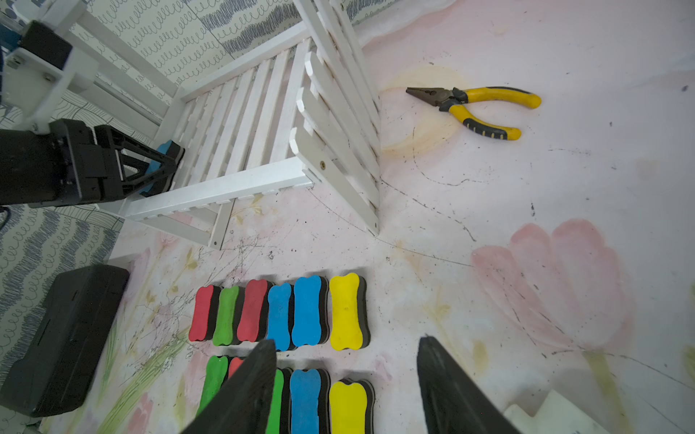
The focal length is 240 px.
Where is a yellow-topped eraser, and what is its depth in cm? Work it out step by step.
Position in the image: (348, 286)
Edge pixels: (332, 312), (365, 311)
Size in pixels = √((365 - 332)² + (312 - 311)²) = 33 px
Real size ≈ 3.6 cm
Distance from the camera = focal length × real size / size in pixels = 240 × 3.6 / 33 = 26.2 cm
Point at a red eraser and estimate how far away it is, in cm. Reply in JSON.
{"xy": [201, 332], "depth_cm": 34.1}
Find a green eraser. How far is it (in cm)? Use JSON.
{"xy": [223, 336], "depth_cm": 32.0}
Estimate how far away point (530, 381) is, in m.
0.189
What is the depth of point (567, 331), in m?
0.191
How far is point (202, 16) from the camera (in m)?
0.525
